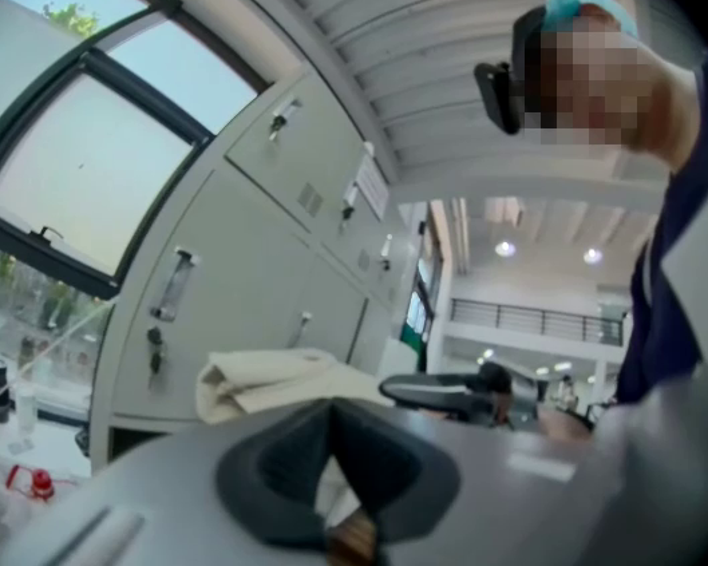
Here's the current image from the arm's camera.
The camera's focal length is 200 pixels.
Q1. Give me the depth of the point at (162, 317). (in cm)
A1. 20.7 centimetres

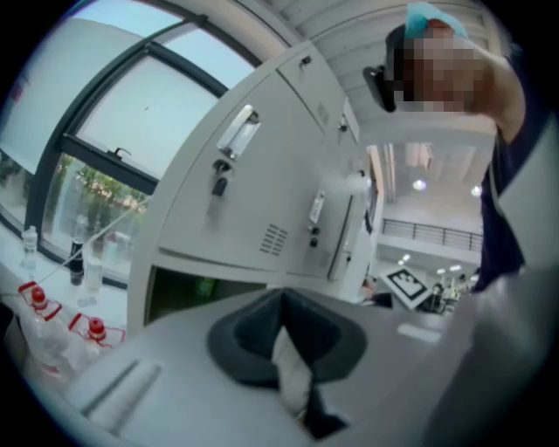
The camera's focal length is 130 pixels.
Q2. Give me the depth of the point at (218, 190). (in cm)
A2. 15.6 centimetres

